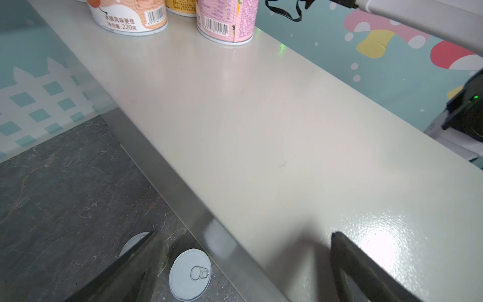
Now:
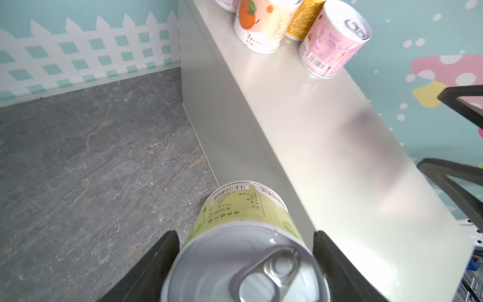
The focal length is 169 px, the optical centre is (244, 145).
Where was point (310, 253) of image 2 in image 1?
moved
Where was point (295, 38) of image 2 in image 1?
[190, 13]
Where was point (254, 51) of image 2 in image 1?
[128, 35]
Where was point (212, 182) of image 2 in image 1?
[177, 223]
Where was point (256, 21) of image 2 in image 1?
out of view
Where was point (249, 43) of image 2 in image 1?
[114, 25]
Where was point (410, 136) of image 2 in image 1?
[373, 92]
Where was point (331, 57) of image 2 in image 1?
[227, 10]
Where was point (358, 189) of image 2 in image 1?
[312, 160]
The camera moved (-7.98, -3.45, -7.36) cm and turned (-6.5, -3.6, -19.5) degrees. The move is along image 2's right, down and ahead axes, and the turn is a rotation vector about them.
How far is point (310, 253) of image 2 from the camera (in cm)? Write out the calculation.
Match in image 1: it moved, so can't triangulate
Depth ≈ 6.6 cm
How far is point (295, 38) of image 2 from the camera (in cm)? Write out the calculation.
Match in image 1: (190, 13)
Lens distortion: small, but non-square pixels can throw off triangulation
Depth ≈ 27.8 cm
